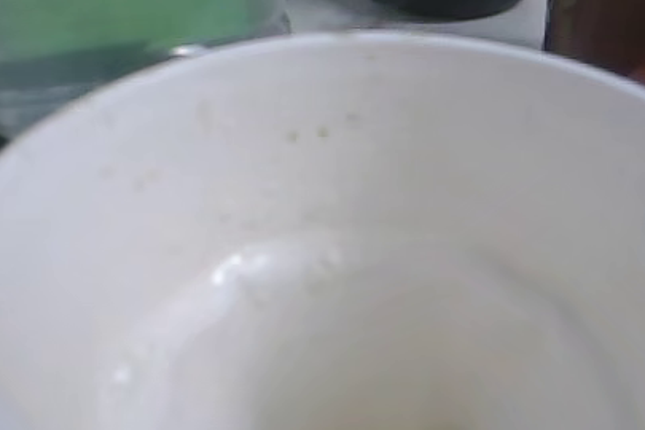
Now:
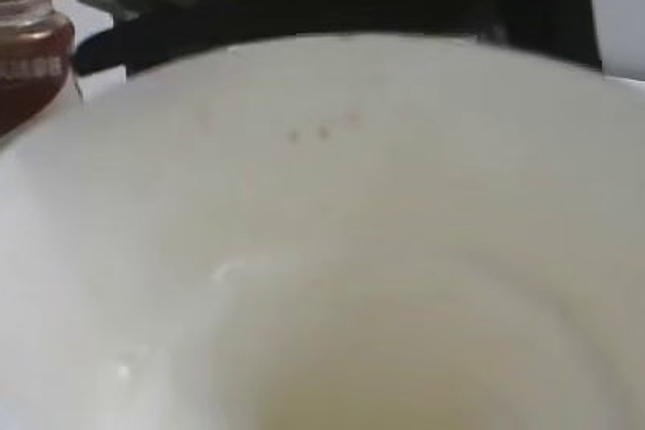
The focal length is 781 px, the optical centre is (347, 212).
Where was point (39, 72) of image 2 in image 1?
out of view
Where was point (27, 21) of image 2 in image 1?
out of view
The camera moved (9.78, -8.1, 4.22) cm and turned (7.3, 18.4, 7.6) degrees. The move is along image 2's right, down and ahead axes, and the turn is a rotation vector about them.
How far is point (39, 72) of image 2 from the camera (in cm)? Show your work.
Match in image 1: out of view, so can't triangulate
Estimated depth ≈ 22.2 cm
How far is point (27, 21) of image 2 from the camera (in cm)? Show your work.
Match in image 1: out of view, so can't triangulate
Estimated depth ≈ 21.9 cm
